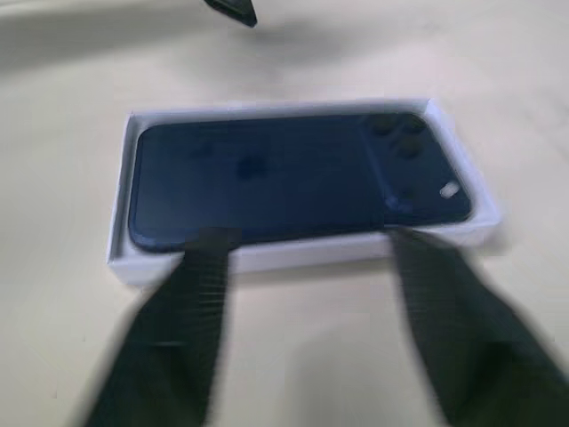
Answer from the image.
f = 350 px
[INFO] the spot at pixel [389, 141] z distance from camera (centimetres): 19.6
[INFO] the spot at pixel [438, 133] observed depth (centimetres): 21.2
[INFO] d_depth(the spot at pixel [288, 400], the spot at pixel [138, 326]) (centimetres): 4.3
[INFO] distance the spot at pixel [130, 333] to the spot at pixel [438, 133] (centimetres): 20.5
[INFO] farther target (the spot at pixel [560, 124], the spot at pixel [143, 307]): spot at pixel [560, 124]
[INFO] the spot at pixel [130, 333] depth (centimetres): 6.5
